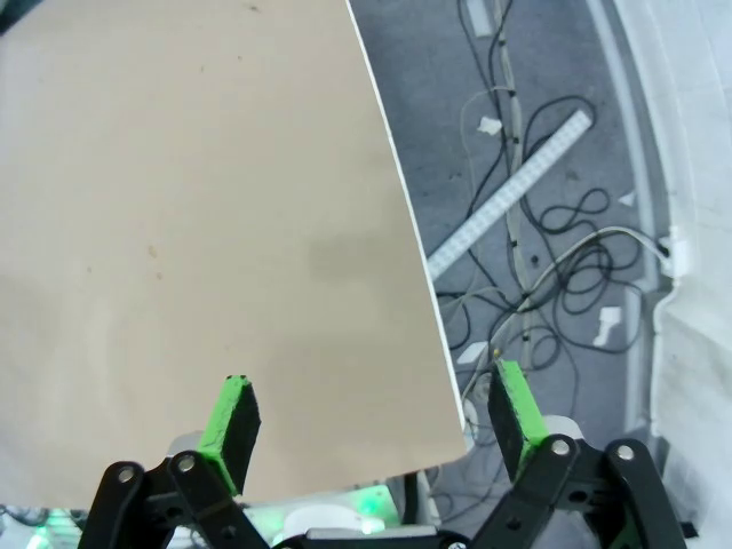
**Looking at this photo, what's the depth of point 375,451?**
400 millimeters

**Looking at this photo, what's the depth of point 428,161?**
1224 millimeters

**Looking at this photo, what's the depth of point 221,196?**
325 millimeters

